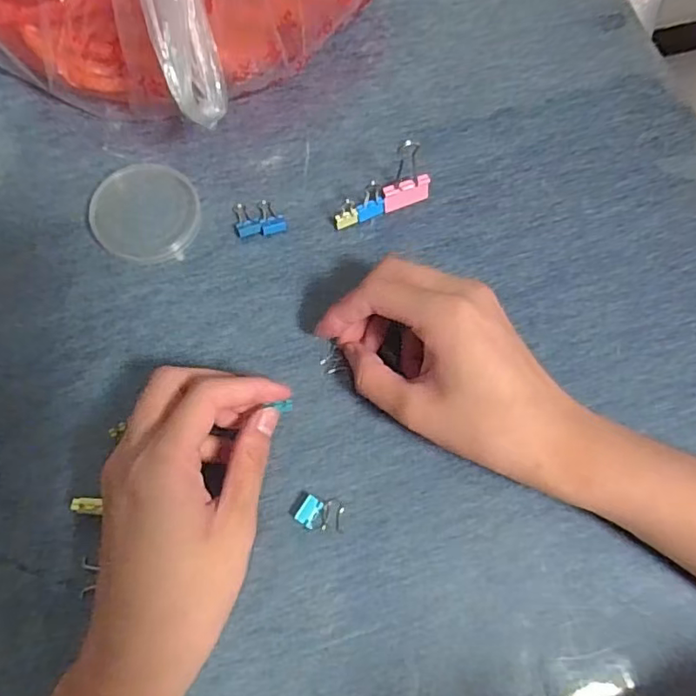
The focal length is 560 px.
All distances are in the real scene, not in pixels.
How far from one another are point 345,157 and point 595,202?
17.7cm

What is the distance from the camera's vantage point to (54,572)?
0.298 metres

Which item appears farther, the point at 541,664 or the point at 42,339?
the point at 42,339

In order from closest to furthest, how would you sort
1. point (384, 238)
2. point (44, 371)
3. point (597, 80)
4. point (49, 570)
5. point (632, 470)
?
1. point (632, 470)
2. point (49, 570)
3. point (44, 371)
4. point (384, 238)
5. point (597, 80)

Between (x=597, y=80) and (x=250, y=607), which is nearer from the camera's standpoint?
(x=250, y=607)

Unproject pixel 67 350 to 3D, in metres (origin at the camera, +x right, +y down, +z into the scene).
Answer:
(-0.168, 0.001, 0.335)

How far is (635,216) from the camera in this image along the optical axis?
0.387 m

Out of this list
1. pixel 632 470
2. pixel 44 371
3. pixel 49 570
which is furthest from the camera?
pixel 44 371

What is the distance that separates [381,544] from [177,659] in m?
0.115

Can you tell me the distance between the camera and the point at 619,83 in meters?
0.427

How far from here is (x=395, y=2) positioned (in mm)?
446

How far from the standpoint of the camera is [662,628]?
11.87 inches

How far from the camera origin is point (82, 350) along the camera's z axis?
1.101 ft

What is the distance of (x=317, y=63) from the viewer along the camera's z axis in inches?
16.45

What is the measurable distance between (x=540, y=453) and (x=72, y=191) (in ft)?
1.088

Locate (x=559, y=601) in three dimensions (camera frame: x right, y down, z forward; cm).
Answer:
(11.4, 13.6, 30.4)

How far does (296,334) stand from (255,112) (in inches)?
6.84

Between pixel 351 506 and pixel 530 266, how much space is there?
0.635 ft

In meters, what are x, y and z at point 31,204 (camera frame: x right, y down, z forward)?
(-0.208, -0.094, 0.368)

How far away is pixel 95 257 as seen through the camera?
35.5 centimetres

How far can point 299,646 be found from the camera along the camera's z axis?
290mm

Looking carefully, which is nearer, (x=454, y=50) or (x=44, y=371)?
(x=44, y=371)

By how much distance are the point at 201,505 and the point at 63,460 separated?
4.37 inches
